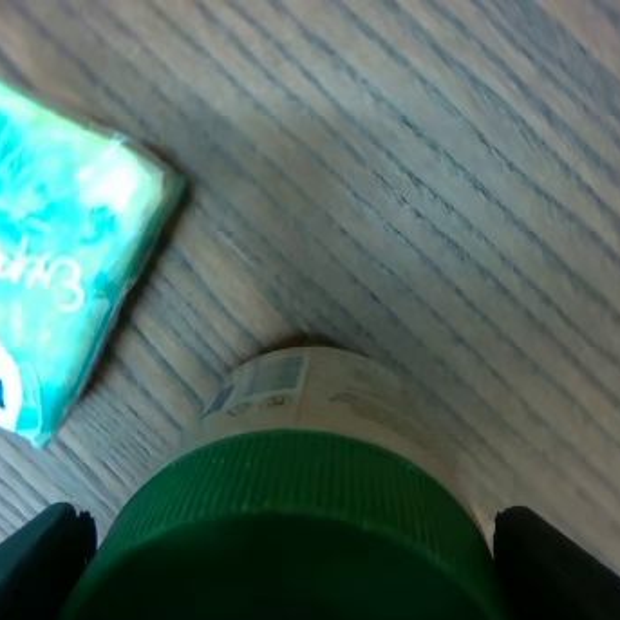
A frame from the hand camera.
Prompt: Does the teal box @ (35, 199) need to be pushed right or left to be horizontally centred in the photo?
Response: Right.

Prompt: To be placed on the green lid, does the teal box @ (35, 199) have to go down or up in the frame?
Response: Down.

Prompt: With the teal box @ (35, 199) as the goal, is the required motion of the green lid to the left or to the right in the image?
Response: Left.

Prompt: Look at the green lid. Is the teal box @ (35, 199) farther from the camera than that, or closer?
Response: Farther.

